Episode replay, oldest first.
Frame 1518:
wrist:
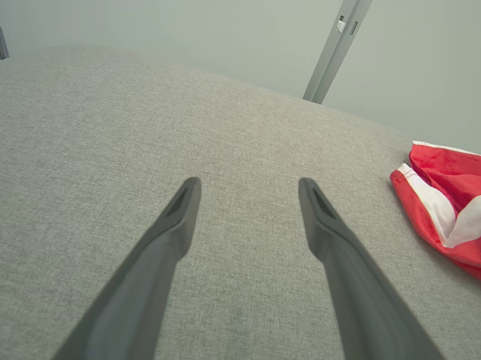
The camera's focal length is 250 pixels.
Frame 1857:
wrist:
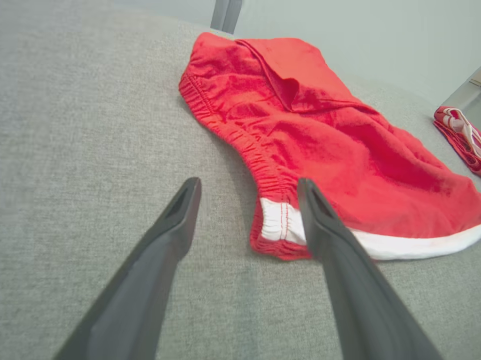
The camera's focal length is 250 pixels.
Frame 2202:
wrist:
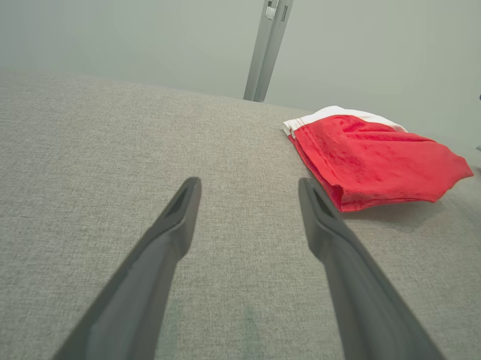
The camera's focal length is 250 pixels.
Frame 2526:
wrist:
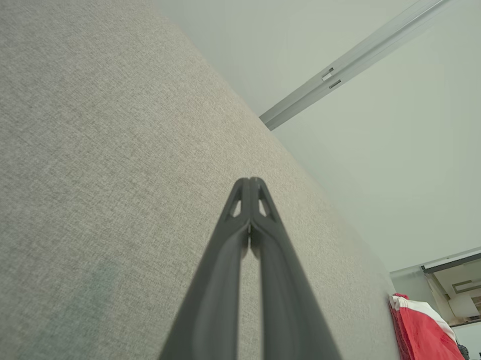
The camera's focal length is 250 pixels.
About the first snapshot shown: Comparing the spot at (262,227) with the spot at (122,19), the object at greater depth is the spot at (122,19).
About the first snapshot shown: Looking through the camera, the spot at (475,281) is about 20.7 cm away.
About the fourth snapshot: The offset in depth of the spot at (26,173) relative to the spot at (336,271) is -22.5 cm.
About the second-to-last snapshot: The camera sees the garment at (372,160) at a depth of 24.3 cm.
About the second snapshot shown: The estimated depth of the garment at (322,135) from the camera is 18.8 cm.
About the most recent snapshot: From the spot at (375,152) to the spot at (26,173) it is 84.7 cm.
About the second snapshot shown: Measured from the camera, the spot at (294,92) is 20.8 cm away.
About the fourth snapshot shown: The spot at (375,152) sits 76.7 cm from the camera.
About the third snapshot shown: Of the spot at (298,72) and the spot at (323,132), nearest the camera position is the spot at (323,132).
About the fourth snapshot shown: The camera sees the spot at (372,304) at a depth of 40.4 cm.
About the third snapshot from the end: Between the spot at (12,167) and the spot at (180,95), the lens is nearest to the spot at (12,167).
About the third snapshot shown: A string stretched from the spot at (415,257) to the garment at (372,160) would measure 9.6 cm.
